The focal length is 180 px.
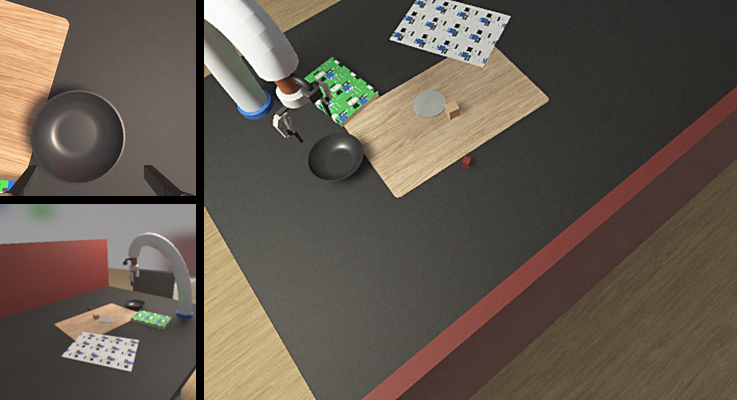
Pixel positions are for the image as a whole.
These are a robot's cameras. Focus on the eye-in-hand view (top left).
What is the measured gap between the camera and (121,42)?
0.298 metres

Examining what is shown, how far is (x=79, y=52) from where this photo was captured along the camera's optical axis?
0.949ft

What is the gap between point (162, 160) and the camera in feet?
1.044

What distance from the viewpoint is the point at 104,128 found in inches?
11.52

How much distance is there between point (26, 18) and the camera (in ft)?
0.894

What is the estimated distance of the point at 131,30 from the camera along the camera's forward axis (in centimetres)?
30.0

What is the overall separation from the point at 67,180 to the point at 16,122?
0.397 ft

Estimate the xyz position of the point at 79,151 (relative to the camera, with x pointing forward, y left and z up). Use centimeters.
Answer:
(29.2, 3.1, -8.7)

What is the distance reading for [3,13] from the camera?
267mm

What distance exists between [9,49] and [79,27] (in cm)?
12.2

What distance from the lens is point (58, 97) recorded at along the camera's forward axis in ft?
0.842

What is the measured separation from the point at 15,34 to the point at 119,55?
0.575 feet

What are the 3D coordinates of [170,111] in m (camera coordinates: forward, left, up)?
(0.316, -0.121, -0.022)

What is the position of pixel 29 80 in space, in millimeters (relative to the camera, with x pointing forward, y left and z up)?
(278, 113, 29)

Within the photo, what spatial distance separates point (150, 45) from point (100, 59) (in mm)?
87

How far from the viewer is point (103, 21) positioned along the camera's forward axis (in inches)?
11.51
